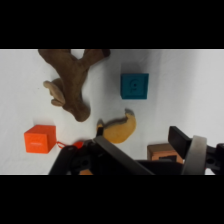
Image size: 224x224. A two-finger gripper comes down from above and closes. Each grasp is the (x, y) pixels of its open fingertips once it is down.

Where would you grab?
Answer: [[28, 127], [54, 149]]

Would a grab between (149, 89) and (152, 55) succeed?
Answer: No

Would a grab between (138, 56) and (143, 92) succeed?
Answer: No

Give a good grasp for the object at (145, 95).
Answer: [[117, 86], [148, 86]]

